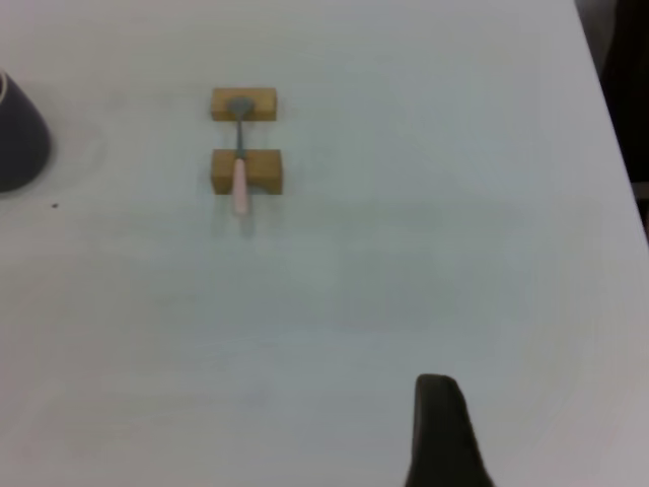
In terms of distance to the camera, between pixel (288, 251) and pixel (33, 93) the larger belongs to pixel (33, 93).
The real-world distance between pixel (86, 274) and the spoon @ (238, 167) is approximately 15.4 centimeters.
From where the picture was taken, the spoon @ (238, 167) is about 52.8 centimeters away.
The camera depth at pixel (86, 274) is 51.6 centimeters.
From the lens, pixel (401, 20) is about 66.7 centimeters away.
Comparing pixel (642, 70) with pixel (119, 62), the object at greater depth is pixel (642, 70).
The distance from the camera to pixel (162, 56) comes out to 63.9 centimeters.
Pixel (162, 56) lies at a distance from pixel (119, 62) of about 4.4 centimeters.
